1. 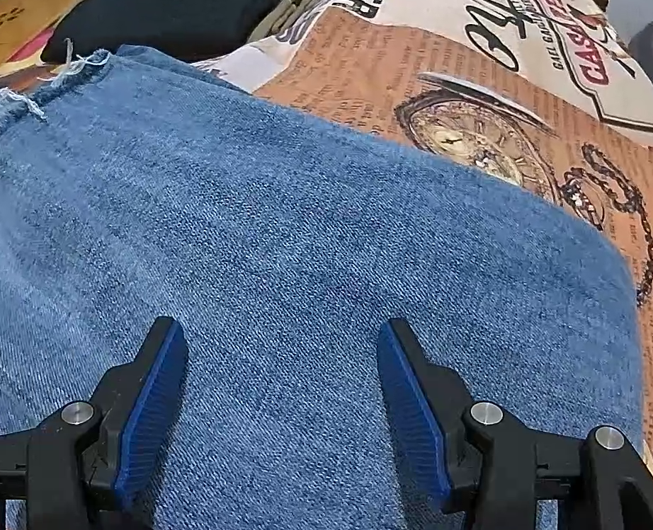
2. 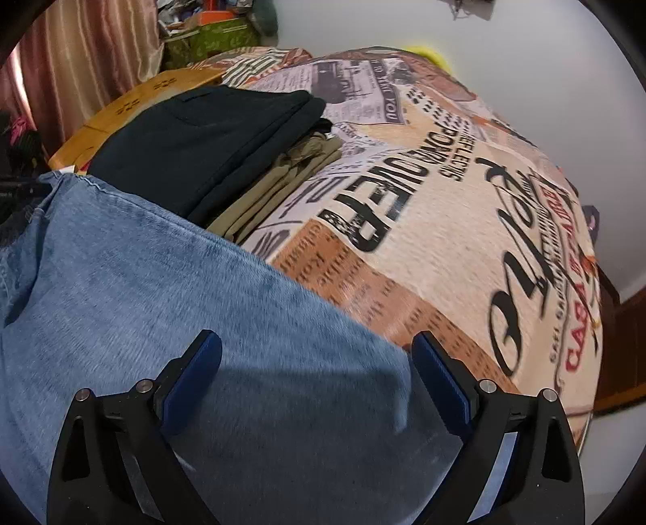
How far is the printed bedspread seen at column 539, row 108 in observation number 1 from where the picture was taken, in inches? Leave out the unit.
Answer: 12.9
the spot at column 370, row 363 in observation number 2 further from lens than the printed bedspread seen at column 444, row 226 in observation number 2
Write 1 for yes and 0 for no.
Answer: 0
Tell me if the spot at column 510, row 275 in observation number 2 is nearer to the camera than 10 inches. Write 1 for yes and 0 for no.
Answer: 1
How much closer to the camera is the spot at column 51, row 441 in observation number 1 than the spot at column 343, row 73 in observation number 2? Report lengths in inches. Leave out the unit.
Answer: 11.5
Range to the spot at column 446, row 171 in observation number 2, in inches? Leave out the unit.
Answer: 7.7
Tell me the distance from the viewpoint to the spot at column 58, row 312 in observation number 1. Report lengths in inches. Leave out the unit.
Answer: 4.6
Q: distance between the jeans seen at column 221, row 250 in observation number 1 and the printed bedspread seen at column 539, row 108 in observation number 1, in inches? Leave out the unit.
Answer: 12.6
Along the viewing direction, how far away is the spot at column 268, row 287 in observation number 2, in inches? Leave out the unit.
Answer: 4.6
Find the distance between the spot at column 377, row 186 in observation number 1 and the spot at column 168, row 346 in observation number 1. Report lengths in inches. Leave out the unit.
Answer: 3.4
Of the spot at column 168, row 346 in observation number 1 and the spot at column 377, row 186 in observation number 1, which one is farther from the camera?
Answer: spot at column 377, row 186 in observation number 1
